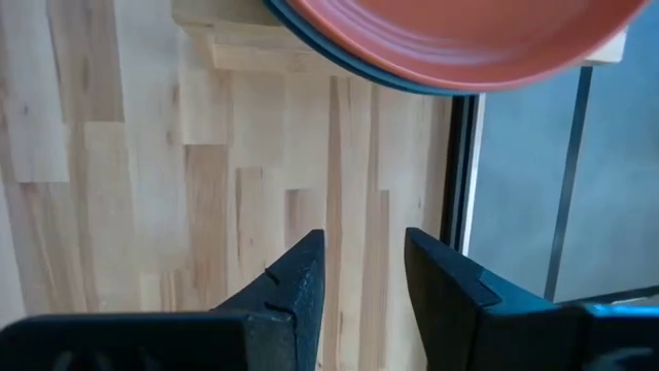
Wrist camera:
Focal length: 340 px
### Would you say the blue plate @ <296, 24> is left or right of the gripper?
left

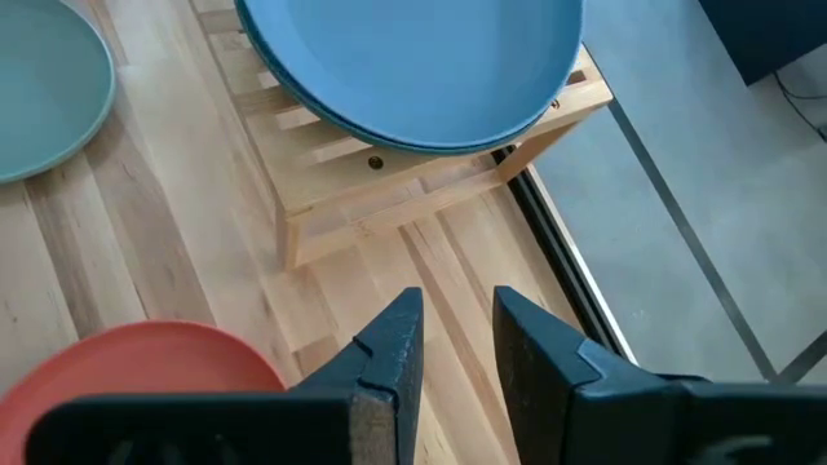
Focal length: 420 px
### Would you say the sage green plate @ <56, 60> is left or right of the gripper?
left

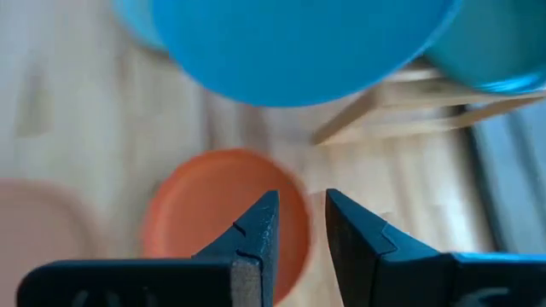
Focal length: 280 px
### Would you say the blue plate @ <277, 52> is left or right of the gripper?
left

